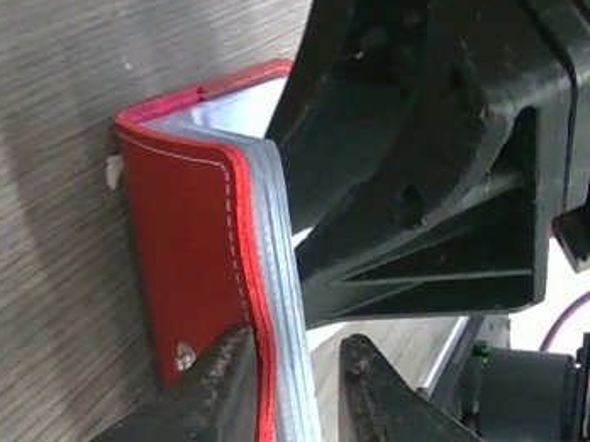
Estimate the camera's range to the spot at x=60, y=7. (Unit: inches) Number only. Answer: 6.8
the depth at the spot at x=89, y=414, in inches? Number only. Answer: 7.1
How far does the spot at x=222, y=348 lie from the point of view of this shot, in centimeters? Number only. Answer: 13.0
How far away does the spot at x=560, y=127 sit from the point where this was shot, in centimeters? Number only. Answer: 11.4
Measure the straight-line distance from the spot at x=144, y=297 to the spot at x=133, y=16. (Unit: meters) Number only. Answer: 0.074
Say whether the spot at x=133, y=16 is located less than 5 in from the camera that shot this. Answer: no
